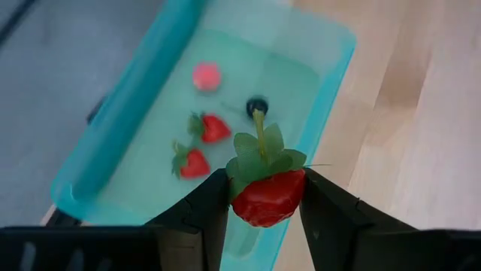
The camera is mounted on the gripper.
the red strawberry @ (266, 203) major axis length (millimetres):
27
nearer item, the red strawberry @ (266, 203) vs the pink berry @ (206, 76):
red strawberry
the pink berry @ (206, 76)_width (millimetres):
30
